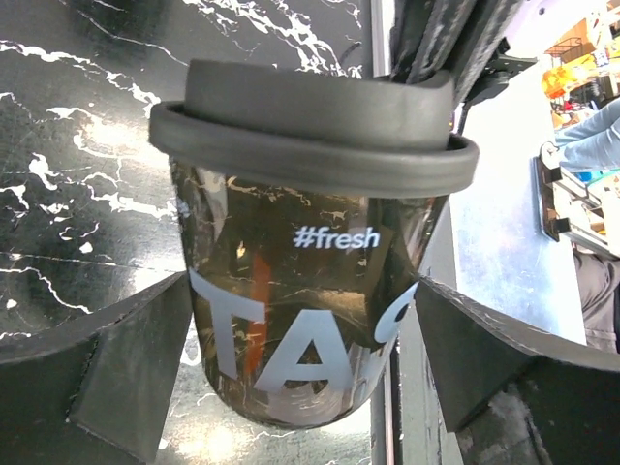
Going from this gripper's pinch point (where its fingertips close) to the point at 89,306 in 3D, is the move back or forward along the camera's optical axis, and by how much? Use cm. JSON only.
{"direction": "forward", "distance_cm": 8.4}

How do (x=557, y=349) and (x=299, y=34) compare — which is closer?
(x=557, y=349)

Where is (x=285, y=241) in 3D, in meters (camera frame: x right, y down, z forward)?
(-0.005, 0.001, 0.080)

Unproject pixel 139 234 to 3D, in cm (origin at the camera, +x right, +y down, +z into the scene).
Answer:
(-11.9, -0.1, 26.0)

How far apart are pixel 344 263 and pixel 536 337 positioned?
4.8 cm

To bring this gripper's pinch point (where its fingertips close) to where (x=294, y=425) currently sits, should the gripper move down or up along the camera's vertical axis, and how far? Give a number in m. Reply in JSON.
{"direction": "down", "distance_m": 0.038}

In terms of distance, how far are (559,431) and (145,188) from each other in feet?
0.88

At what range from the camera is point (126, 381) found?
93 millimetres

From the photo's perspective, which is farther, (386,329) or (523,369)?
(386,329)

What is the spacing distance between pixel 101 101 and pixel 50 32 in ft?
0.17

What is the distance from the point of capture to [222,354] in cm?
10.6

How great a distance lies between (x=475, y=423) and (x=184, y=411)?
218 mm

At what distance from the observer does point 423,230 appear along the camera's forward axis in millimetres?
91

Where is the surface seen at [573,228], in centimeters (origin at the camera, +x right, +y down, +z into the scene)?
(52.9, -1.6, 75.6)

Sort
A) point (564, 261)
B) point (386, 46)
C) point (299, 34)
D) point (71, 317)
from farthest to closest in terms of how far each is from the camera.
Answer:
1. point (564, 261)
2. point (386, 46)
3. point (299, 34)
4. point (71, 317)

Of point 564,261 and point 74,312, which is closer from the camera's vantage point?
point 74,312

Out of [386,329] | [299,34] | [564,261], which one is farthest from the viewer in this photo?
[564,261]

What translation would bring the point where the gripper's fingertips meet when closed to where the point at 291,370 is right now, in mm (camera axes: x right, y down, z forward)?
(-3, 16, -50)

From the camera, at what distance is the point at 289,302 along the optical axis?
8.9cm

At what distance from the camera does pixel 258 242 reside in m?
0.08

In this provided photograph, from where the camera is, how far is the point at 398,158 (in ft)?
0.24

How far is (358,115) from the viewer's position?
74 mm

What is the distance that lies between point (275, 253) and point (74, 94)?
9.72 inches

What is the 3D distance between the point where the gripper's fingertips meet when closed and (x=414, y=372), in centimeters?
31.1

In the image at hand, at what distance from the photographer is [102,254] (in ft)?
0.80

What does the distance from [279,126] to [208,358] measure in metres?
0.07

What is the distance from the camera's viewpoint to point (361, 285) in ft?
0.29
